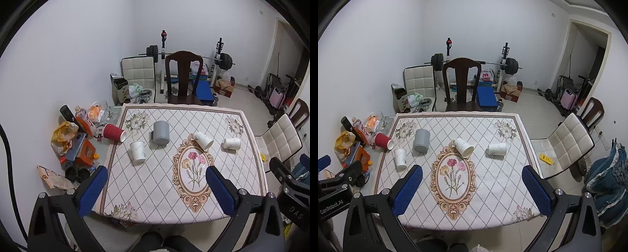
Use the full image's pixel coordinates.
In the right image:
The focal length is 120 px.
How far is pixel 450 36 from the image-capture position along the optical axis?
5.391 ft

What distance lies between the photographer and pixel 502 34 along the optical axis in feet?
5.371

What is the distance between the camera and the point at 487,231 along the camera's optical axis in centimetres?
84.9

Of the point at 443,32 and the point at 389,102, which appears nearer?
the point at 389,102

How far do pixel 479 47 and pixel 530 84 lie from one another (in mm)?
1532

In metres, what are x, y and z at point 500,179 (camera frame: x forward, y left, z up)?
(0.536, -0.139, -0.233)

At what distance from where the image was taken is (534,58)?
2.003 meters

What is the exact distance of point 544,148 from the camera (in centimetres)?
104.4

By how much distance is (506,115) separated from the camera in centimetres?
84.1

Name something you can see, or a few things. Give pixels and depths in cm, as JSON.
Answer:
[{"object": "dark wooden chair", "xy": [461, 83], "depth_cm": 128.1}, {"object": "white padded chair", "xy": [564, 147], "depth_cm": 88.7}, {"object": "patterned tablecloth", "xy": [492, 186], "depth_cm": 51.4}, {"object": "red paper cup", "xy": [383, 140], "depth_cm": 54.5}, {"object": "white paper cup", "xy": [400, 158], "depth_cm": 50.3}, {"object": "grey mug", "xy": [422, 140], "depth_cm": 56.4}]

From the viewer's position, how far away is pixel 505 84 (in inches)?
84.60

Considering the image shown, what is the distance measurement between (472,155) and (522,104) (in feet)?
6.751

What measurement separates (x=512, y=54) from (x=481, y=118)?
6.777 feet

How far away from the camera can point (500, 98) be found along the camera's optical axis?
229.2 centimetres

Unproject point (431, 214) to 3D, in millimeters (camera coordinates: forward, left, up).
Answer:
(405, 175, -354)

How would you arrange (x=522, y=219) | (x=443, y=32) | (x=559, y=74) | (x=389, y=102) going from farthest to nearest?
(x=559, y=74)
(x=443, y=32)
(x=389, y=102)
(x=522, y=219)

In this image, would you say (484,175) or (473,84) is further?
(473,84)

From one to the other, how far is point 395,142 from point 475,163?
491mm
